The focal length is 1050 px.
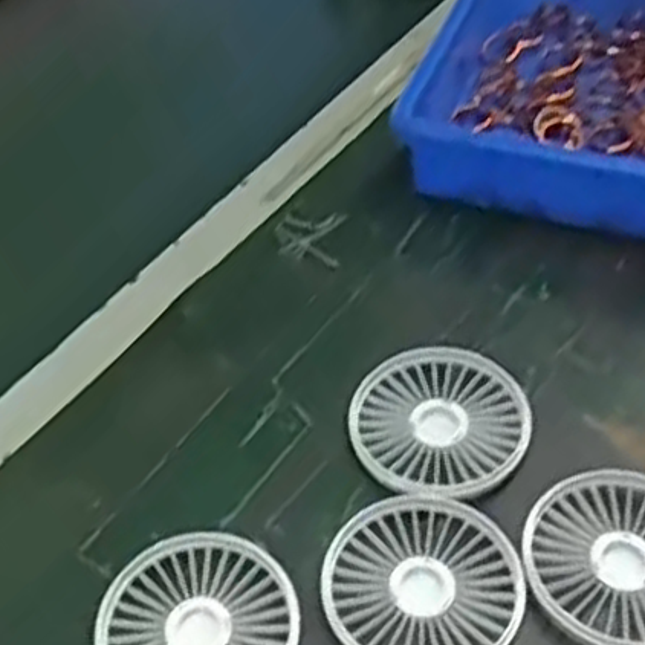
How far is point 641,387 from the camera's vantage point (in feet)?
1.83

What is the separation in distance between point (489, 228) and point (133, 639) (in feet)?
1.02

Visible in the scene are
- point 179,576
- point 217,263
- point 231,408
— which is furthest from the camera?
point 217,263

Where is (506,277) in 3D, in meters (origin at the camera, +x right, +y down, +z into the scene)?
(0.106, -0.026, 0.608)

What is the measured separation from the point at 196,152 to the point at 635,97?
0.43 metres

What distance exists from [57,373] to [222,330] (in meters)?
0.10

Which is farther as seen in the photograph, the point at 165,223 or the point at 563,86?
the point at 165,223

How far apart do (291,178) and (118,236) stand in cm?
38.1

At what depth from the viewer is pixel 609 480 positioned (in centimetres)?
50.1

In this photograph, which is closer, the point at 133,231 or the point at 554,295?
the point at 554,295

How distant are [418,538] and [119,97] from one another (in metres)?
0.63

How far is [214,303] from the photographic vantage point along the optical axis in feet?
1.96

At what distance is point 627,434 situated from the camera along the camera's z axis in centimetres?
52.5

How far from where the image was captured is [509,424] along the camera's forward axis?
0.53 metres

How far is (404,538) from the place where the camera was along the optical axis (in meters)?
0.50

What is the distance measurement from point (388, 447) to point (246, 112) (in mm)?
505

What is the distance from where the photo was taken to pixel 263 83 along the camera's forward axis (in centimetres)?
94.2

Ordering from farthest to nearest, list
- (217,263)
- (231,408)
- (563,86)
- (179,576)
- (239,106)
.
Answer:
(239,106), (563,86), (217,263), (231,408), (179,576)

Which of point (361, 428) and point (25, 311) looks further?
point (25, 311)

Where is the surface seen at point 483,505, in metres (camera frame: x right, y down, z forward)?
(0.077, 0.087, 0.505)

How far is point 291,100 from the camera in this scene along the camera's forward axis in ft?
3.04

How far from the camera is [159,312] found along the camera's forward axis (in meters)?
0.59

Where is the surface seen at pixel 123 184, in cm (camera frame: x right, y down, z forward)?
(-18.9, -13.1, 99.5)
